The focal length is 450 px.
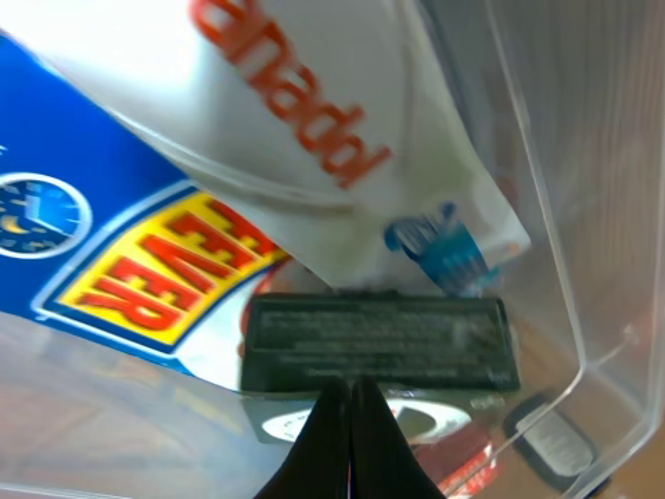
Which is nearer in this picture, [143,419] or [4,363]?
[4,363]

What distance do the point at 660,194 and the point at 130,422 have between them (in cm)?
33.2

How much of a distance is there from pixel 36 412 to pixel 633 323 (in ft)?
1.477

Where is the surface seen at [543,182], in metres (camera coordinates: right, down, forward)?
(0.106, -0.034, 0.221)

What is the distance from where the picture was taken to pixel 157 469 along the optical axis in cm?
20.8

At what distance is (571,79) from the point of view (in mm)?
188

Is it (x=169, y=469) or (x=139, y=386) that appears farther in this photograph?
(x=169, y=469)

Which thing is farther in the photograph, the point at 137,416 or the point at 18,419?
the point at 137,416

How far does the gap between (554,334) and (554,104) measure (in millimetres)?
200

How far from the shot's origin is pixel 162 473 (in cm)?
21.2

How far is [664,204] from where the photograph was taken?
29.5cm

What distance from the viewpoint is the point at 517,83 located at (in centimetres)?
17.7

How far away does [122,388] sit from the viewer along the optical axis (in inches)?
6.83

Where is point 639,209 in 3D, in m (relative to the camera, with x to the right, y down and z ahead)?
(0.200, -0.026, 0.283)

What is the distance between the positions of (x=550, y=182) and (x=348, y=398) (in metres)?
0.188

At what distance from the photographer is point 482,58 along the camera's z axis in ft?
0.534

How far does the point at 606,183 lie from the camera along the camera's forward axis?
24.7 cm
